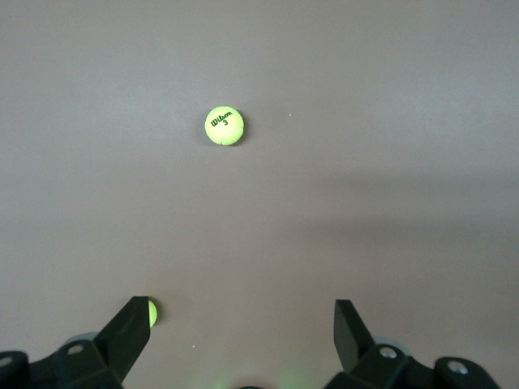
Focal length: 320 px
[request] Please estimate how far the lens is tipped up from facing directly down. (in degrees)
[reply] 9
